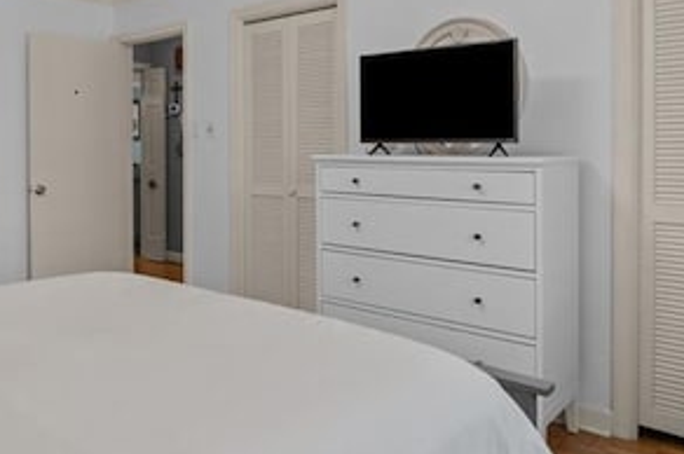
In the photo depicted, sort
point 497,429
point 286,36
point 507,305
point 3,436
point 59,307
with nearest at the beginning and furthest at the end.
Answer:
point 3,436
point 497,429
point 59,307
point 507,305
point 286,36

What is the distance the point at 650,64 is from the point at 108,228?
3571mm

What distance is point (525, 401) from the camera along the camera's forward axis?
8.82 ft

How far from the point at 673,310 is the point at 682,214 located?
0.39 meters

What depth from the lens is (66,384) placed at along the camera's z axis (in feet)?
4.59

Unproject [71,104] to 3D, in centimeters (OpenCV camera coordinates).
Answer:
(-192, -87, 441)

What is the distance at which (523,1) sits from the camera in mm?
3065

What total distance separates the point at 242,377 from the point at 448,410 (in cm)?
43

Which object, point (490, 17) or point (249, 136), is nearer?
point (490, 17)

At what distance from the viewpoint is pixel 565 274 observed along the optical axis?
291cm

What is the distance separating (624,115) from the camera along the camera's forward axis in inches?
114

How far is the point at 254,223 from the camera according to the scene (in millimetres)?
4224

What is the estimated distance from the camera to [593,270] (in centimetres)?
305

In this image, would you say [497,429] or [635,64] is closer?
[497,429]

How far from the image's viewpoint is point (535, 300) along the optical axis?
2686 mm

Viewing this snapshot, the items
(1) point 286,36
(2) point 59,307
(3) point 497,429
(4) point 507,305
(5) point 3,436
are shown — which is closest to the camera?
(5) point 3,436

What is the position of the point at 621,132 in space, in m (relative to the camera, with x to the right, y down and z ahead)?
(1.10, -0.41, 2.90)

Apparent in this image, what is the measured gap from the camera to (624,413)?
306 cm

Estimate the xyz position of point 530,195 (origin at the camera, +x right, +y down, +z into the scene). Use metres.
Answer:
(0.67, -0.14, 2.64)

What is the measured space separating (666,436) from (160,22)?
3644 millimetres

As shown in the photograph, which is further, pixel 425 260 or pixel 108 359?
pixel 425 260

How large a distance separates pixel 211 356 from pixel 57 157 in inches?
130

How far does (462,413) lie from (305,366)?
34cm
